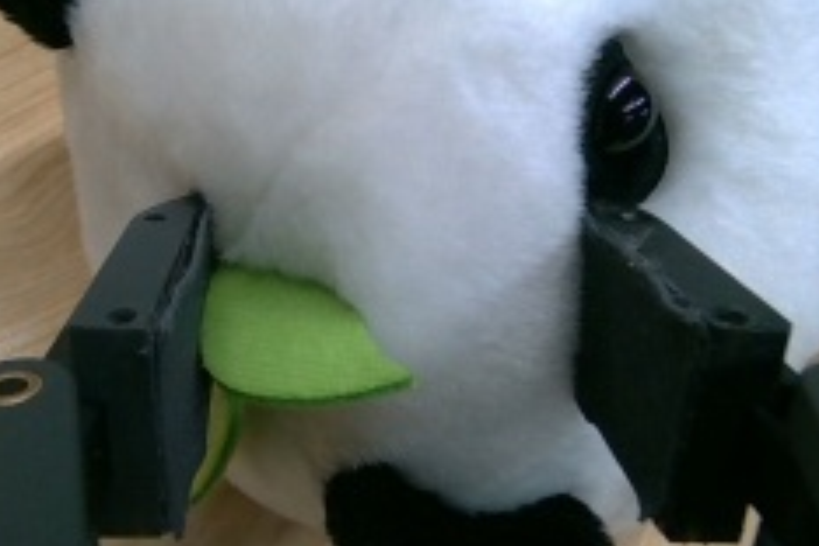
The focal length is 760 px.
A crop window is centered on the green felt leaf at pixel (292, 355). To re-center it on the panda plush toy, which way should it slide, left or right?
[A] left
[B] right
[B] right
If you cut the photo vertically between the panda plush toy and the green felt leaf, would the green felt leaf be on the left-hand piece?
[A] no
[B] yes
[B] yes
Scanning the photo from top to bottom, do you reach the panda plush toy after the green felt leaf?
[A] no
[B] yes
[A] no
